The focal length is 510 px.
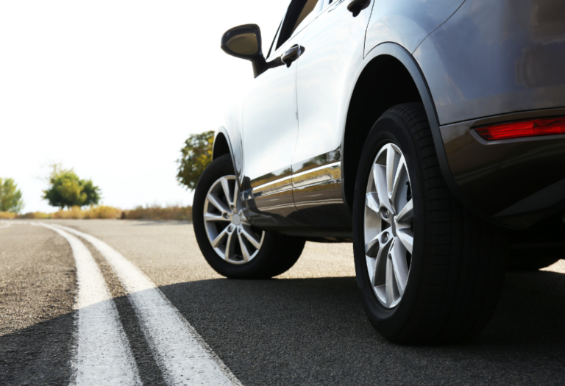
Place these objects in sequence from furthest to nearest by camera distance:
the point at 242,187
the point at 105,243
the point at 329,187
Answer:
the point at 105,243 > the point at 242,187 > the point at 329,187

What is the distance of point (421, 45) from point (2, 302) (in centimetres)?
275

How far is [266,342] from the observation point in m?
2.07

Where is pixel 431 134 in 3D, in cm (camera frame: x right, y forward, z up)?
(53, 180, 21)

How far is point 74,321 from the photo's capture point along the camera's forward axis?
97.1 inches

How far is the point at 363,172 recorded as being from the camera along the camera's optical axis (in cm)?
220

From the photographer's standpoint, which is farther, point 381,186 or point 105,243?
point 105,243

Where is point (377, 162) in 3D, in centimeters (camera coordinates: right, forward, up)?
(40, 213, 13)

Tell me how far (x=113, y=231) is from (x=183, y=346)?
1016 cm

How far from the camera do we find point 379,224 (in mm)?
2150

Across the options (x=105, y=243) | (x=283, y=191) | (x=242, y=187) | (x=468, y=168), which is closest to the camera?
(x=468, y=168)

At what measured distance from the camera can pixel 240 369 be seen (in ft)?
5.68

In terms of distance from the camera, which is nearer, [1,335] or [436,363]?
[436,363]

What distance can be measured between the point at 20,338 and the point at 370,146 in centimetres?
169

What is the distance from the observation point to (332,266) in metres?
4.80

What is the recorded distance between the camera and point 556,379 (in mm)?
1533

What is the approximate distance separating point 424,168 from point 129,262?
3777 mm

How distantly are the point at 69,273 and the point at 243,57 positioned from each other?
226 centimetres

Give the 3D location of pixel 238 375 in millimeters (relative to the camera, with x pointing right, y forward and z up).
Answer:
(-143, 1666, -597)

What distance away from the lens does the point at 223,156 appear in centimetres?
434

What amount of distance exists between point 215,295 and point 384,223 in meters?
1.46

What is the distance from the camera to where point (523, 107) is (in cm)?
144

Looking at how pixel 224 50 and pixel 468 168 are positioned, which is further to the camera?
pixel 224 50
